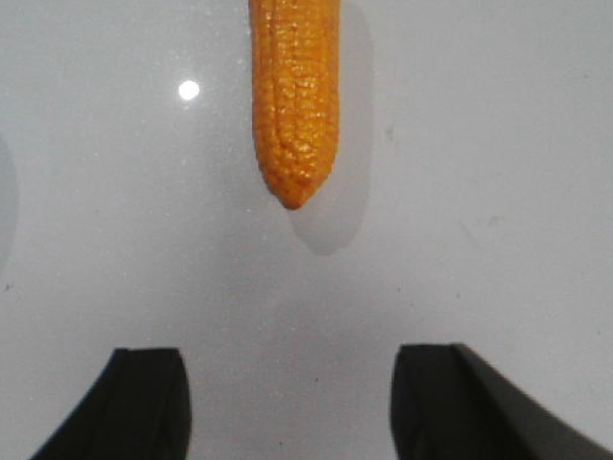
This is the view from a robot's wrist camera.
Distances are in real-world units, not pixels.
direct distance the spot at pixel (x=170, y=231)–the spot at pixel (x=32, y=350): 3.3 inches
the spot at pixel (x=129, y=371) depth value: 3.9 inches
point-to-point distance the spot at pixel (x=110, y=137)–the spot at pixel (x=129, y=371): 8.9 inches
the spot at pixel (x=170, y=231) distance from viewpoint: 11.2 inches
